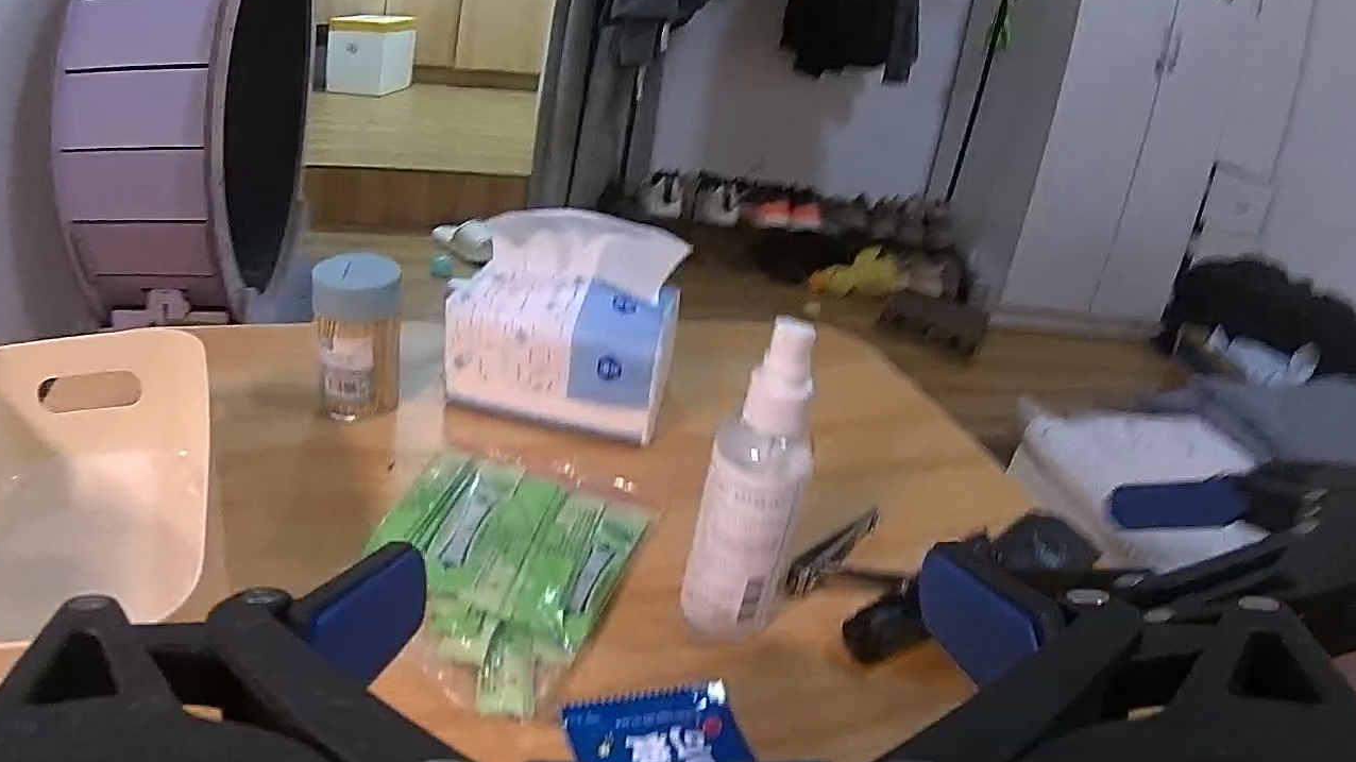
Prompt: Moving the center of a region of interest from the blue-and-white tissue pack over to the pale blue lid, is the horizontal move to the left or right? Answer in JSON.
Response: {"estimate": "left"}

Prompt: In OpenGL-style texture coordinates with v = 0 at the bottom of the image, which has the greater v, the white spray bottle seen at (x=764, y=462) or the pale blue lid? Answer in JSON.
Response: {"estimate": "the pale blue lid"}

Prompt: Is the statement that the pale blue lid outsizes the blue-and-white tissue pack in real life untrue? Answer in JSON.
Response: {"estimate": "yes"}

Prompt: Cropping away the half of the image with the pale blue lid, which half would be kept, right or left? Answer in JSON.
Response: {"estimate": "right"}

